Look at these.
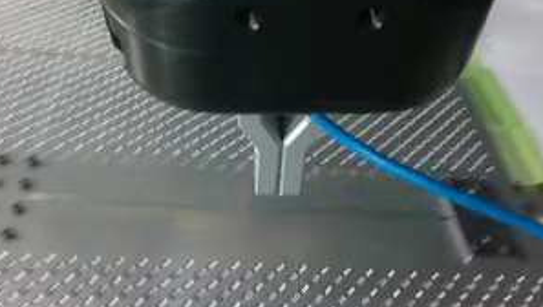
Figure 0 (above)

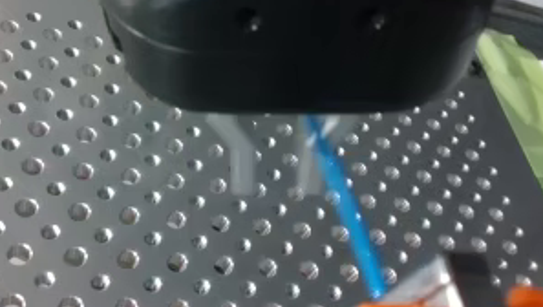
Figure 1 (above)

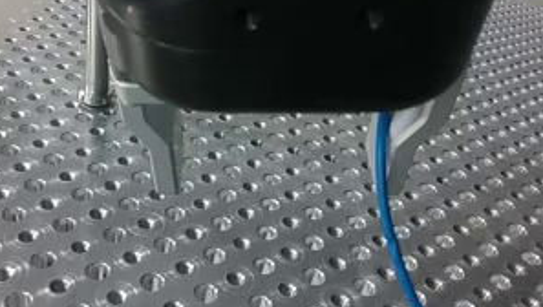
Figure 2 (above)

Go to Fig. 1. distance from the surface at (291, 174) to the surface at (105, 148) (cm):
9.1
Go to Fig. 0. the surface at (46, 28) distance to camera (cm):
70.8
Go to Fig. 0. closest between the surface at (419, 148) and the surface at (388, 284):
surface at (388, 284)
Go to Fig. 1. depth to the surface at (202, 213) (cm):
24.4
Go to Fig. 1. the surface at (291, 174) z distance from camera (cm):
27.6
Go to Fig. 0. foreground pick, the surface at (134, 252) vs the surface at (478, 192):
surface at (134, 252)
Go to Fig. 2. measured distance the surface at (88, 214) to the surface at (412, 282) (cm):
13.1
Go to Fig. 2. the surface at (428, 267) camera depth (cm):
23.9
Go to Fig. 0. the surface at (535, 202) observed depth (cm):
59.4
